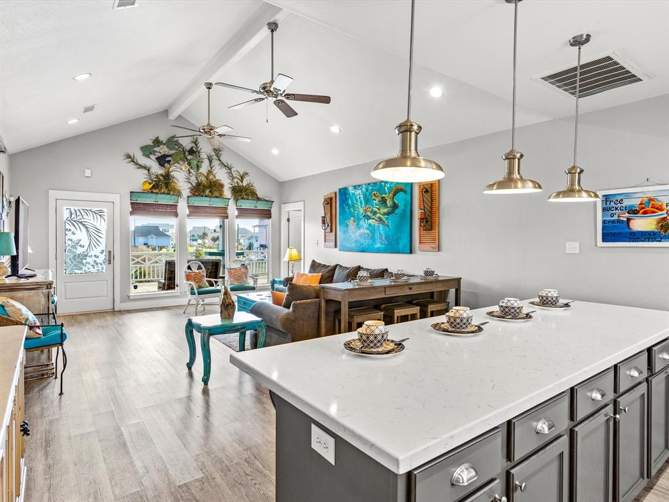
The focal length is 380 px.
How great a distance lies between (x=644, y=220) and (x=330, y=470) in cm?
381

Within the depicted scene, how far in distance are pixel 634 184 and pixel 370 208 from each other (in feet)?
12.2

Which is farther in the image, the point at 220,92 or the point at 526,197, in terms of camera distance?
the point at 220,92

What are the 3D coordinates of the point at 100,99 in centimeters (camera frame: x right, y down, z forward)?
(-314, -204, 514)

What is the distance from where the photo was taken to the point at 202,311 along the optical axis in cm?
730

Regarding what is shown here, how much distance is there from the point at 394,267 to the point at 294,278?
70.8 inches

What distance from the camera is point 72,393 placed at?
3.35 metres

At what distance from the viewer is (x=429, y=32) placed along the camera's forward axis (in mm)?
2234

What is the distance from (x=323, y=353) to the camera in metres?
1.67

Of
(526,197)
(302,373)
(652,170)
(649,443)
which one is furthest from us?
(526,197)

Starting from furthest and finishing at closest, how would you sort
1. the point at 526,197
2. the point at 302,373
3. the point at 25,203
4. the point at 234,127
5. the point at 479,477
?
the point at 234,127 → the point at 25,203 → the point at 526,197 → the point at 302,373 → the point at 479,477

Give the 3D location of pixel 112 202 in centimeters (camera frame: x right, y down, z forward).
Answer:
(-415, -91, 715)

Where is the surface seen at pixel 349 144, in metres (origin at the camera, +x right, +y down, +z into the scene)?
(0.24, -1.77, 6.38)

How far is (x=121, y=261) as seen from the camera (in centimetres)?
730

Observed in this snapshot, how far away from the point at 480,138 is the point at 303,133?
3.02 meters

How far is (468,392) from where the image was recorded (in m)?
1.25

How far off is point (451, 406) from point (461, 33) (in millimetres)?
2090

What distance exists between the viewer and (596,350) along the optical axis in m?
1.71

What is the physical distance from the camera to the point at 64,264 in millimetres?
6785

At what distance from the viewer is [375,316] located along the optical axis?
4.43 metres

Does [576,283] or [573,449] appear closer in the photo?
[573,449]

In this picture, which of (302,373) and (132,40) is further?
(132,40)

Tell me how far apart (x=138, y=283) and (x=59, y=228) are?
1628mm
